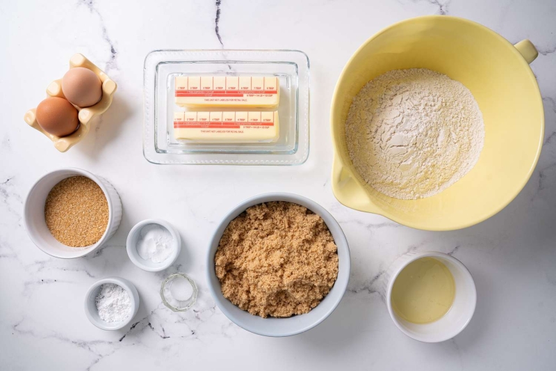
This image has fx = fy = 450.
Give the 3D distance separating the stick of butter located at (226, 126) and the white ceramic egg holder located at (83, 111). Roughly is fine. Don't use digits.
=> one hundred sixty-nine millimetres
What's the camera depth reading for the glass baking dish located at (226, 67)? Roughly is fine. Don't use digits.
=> five hundred forty-seven millimetres
distance from camera to the surface at (101, 203)? Roughly is fine. Don't use digits.
=> five hundred twenty-nine millimetres
I need to know: is the stick of butter located at (226, 126) over 200 millimetres from the camera? Yes or no?
=> yes
Work out how far the surface at (524, 143) is from the camera's viewpoint. Roughly is fine. Don't use digits.
=> four hundred seventy-two millimetres
distance camera the white ramekin located at (39, 214)
Roughly is fine. Don't use digits.
=> five hundred thirty-three millimetres
Say the depth of the white ceramic egg holder. Roughly is fine. Don't use digits.
=> five hundred twenty-seven millimetres
What's the distance from my viewpoint to the gray ceramic bowl located at (291, 321)? Roughly is fine. Don't use digits.
=> four hundred eighty-eight millimetres
